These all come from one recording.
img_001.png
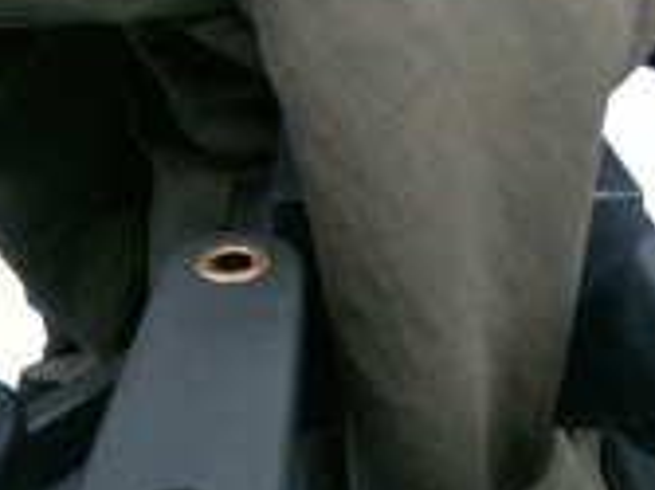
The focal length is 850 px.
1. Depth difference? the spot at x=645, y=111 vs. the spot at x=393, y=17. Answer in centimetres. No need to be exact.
63
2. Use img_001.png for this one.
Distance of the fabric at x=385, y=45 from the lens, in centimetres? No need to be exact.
7
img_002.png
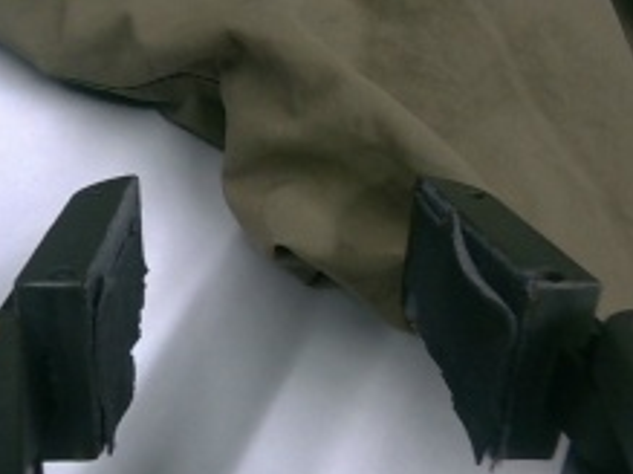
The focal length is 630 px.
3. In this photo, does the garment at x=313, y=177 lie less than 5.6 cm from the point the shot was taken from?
No
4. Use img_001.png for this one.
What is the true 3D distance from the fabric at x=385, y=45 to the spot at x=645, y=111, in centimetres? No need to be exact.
69
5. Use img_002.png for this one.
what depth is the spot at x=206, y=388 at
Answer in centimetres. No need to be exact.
15
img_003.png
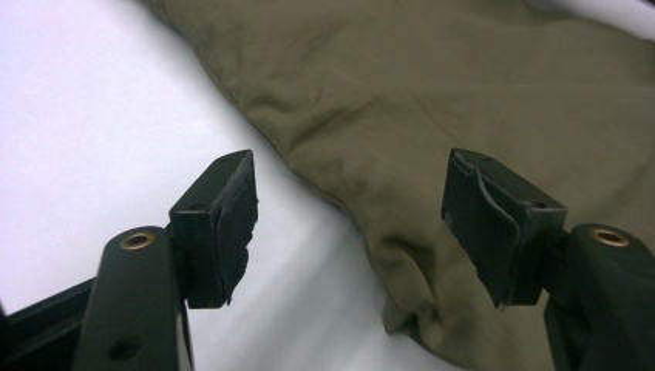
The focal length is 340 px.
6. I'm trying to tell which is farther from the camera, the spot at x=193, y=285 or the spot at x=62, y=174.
spot at x=62, y=174
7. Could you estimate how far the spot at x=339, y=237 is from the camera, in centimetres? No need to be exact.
17
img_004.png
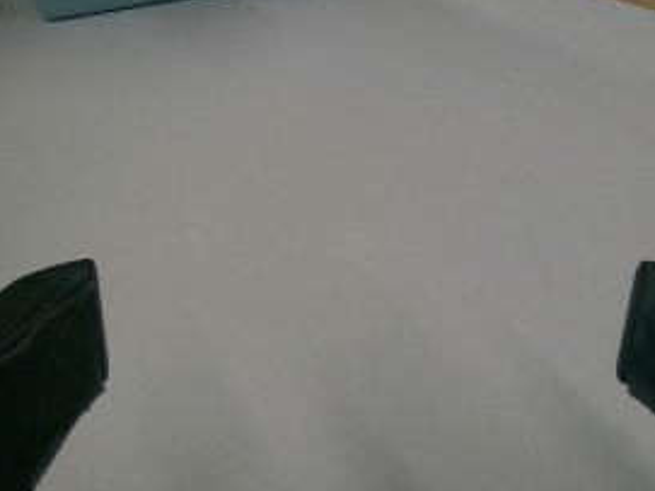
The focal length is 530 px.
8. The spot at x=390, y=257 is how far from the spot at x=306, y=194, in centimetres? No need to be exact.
5
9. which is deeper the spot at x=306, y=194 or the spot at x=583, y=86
spot at x=583, y=86
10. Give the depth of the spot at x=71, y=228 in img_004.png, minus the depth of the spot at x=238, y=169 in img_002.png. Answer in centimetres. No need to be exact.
7
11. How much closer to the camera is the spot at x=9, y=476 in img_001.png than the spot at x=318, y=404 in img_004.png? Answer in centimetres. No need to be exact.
9
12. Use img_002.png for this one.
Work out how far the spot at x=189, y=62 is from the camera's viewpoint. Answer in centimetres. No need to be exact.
14
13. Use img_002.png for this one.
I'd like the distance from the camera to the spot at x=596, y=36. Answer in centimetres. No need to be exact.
18
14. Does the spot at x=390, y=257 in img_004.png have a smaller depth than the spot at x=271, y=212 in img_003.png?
No
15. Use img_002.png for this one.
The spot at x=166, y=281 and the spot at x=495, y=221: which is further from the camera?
spot at x=166, y=281
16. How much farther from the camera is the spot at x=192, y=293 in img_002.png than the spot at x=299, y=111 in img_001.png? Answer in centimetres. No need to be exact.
9
